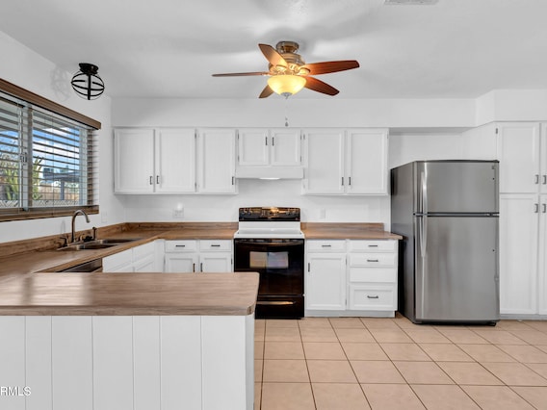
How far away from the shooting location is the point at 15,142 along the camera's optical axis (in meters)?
2.44

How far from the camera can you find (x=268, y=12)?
2056mm

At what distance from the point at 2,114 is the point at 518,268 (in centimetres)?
464

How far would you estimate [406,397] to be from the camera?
221cm

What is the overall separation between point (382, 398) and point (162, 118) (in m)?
3.34

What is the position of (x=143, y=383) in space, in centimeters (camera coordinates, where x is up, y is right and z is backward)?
(-63, -46, -124)

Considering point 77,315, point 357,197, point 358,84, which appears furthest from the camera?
point 357,197

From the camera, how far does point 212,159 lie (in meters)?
3.91

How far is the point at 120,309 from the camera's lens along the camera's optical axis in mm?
1229

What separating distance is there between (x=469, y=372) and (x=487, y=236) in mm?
1435

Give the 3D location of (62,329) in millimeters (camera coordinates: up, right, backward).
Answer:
(-440, -747, -1236)

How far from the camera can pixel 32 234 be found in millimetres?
2557

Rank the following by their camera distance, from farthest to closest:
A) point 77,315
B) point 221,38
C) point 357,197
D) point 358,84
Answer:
point 357,197, point 358,84, point 221,38, point 77,315

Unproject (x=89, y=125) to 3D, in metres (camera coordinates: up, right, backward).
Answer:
(0.77, -1.78, -3.39)

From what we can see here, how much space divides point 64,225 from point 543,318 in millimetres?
4688

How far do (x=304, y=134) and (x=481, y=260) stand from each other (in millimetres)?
2183

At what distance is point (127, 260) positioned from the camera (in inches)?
114

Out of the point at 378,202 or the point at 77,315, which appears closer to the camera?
the point at 77,315

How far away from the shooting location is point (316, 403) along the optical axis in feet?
6.99

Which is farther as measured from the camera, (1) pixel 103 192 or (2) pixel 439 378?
(1) pixel 103 192

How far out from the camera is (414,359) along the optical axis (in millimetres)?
2741

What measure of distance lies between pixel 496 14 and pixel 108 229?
374cm

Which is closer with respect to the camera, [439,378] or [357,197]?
[439,378]
